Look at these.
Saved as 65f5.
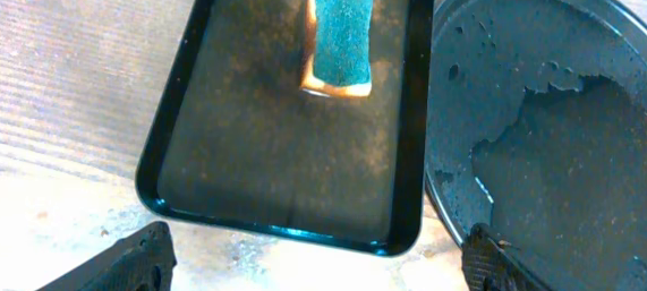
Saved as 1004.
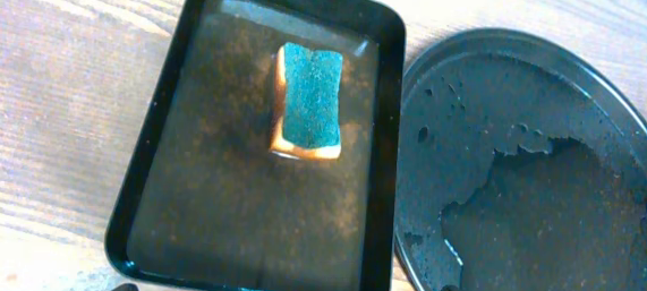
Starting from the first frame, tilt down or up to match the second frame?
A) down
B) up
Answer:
B) up
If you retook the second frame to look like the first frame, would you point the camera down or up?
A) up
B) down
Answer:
B) down
